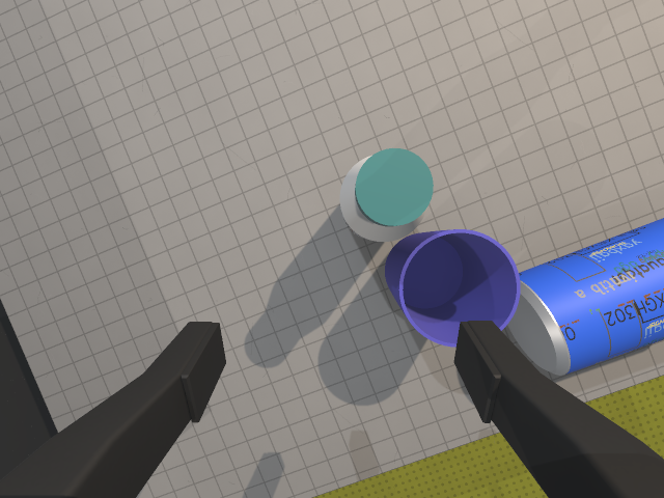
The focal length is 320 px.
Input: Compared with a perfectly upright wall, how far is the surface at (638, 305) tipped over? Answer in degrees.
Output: 82 degrees
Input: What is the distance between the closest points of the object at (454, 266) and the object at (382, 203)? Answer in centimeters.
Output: 0.8 centimetres
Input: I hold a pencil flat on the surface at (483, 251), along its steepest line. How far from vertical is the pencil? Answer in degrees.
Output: 1 degree
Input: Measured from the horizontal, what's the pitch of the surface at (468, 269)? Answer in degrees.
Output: 88 degrees
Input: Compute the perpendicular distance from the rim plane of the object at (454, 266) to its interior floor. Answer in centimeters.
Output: 7.3 centimetres
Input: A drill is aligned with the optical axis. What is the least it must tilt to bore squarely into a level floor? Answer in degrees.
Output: 4 degrees
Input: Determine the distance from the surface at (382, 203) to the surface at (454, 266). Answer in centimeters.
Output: 13.6 centimetres
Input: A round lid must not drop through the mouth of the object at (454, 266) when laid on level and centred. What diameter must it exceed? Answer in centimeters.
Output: 5.7 centimetres
